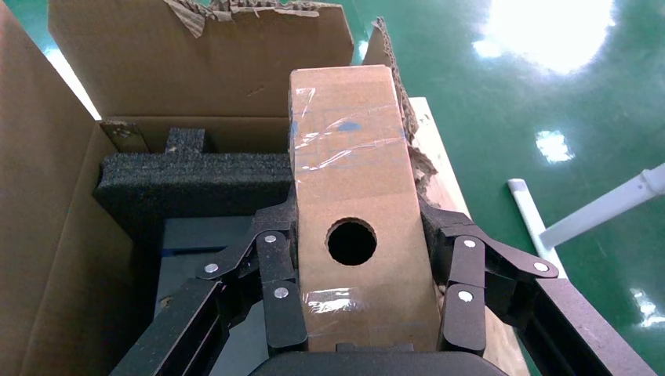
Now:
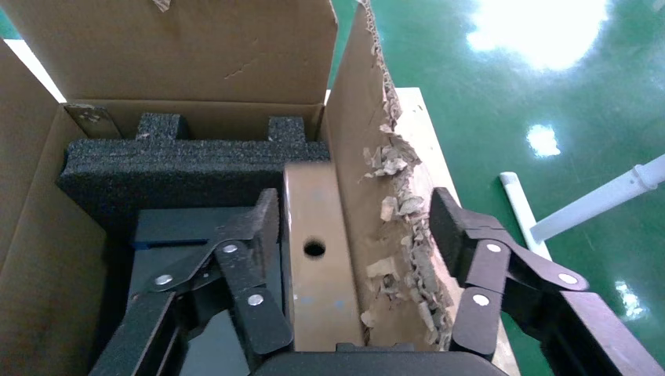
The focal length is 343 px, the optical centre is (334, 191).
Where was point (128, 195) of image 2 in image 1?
[157, 205]
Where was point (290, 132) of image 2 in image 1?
hidden
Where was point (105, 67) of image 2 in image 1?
[138, 87]
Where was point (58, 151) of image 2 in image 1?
[94, 165]
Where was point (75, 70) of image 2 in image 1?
[111, 91]
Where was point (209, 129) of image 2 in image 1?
[231, 142]
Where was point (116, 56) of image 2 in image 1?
[149, 77]
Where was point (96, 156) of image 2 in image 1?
[129, 169]
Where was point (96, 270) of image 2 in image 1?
[125, 277]
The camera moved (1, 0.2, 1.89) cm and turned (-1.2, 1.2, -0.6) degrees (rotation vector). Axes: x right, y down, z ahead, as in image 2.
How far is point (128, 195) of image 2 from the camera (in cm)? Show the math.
In image 1: (157, 205)
Lens distortion: small
Without the rotation = (157, 205) rotated by (1.2, -1.2, 0.6) degrees = (148, 196)
Parallax in x = 148 - 128 = 20 px
Pixels from centre = 148 - 334 = -186 px
Depth = (focal length × move right - pixels from centre × move ahead) / parallax = (343 × 1 - (-186) × 1.89) / 20 = (343 - (-351.54)) / 20 = 694.54 / 20 = 34.7 cm
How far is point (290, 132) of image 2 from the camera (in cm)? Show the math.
In image 1: hidden, so can't triangulate
Depth by eye ≈ 36.8 cm
